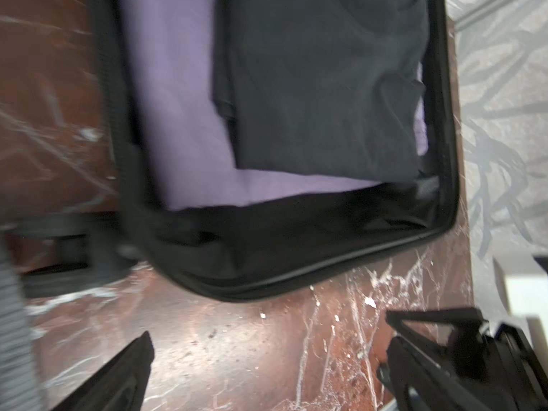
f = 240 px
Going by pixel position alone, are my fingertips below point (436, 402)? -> no
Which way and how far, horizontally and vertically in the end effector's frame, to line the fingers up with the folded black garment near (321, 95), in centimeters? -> right by 4.8 centimeters, up by 7.9 centimeters
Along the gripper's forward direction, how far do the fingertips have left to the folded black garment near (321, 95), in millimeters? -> 168 millimeters
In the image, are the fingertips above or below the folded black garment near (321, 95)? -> below
